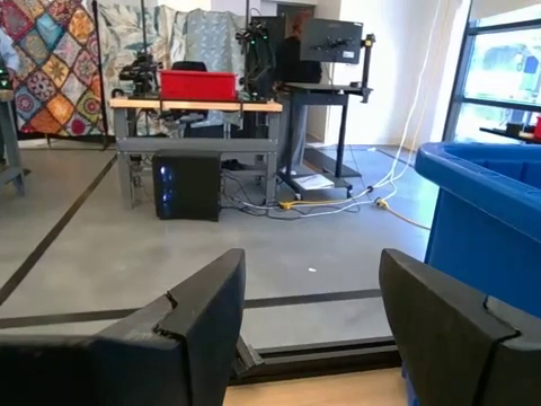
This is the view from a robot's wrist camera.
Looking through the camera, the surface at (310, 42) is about 3.0 m away.
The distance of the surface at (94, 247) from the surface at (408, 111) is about 4.6 m.
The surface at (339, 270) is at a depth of 2.2 m.
